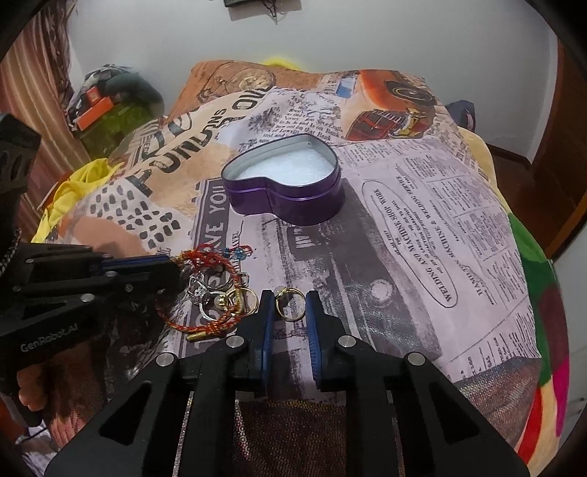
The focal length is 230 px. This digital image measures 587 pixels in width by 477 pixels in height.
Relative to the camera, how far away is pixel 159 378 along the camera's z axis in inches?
2.18

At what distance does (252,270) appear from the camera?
14.7 centimetres

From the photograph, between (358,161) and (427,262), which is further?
(358,161)

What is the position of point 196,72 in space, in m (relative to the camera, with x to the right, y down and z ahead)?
(-0.281, -0.536, 0.520)

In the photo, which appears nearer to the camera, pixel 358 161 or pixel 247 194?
pixel 247 194

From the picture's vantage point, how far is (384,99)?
431 mm

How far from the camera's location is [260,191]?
171mm

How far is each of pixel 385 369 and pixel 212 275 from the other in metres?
0.121

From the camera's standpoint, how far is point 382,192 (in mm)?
181

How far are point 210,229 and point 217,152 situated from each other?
0.383ft

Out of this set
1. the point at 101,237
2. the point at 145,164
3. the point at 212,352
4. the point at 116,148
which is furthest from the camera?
the point at 116,148

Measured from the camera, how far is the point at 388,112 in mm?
291

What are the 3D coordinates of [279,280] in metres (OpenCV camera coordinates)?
(-0.004, 0.023, 0.139)

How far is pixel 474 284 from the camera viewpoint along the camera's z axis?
109mm

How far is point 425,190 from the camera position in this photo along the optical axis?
0.571 feet

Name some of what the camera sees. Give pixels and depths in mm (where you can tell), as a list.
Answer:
- bag (133, 87): 1017 mm
- purple heart-shaped tin (282, 187): 156 mm
- red-and-gold thread bracelet (206, 257)
- single gold ring (289, 304)

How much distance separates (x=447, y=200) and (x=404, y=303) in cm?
11.9

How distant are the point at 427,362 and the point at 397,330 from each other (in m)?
0.042
